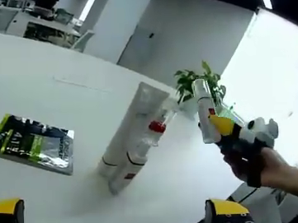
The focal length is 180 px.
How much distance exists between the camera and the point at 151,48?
3.570 metres

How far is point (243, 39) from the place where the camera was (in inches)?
92.67

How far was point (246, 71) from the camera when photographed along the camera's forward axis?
233.2 cm

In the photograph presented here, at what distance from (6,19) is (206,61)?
2873mm

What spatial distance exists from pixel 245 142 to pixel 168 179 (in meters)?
0.217

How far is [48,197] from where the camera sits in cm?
20.1

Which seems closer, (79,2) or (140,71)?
(140,71)

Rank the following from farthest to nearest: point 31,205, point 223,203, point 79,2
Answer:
point 79,2 → point 31,205 → point 223,203

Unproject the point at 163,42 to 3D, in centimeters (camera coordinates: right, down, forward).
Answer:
(34.4, -140.6, 337.3)

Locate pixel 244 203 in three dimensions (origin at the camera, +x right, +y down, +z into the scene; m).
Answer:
(1.411, 1.220, 1.928)

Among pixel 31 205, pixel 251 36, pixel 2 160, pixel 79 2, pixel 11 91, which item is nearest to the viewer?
pixel 31 205

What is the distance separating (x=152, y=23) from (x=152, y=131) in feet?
12.883

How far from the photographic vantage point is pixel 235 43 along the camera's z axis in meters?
2.448

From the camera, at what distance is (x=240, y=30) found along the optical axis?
238.0 cm

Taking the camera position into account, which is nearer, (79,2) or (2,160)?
(2,160)

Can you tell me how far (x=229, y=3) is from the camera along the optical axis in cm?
249.3

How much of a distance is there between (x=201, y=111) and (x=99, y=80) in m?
0.582

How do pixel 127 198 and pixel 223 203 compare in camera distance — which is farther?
pixel 127 198

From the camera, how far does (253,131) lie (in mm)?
280

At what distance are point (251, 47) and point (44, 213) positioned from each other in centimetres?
299.6

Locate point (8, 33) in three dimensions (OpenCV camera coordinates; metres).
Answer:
(-1.664, -1.040, 1.484)

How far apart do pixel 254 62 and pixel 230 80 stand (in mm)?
509

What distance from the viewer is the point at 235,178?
0.683m
